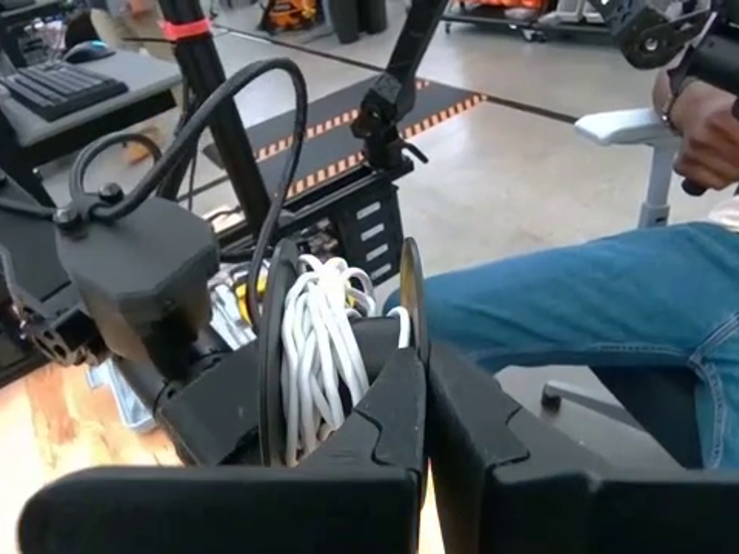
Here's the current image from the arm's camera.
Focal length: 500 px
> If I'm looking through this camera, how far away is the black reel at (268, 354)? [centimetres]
around 12.6 centimetres
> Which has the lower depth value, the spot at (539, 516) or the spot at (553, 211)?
the spot at (539, 516)
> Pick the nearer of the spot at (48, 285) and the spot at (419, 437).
the spot at (419, 437)
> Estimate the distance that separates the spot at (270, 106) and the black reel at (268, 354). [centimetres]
around 348.5 centimetres
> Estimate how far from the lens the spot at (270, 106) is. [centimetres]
around 335.1 centimetres
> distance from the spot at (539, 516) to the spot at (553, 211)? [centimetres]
around 202.1 centimetres
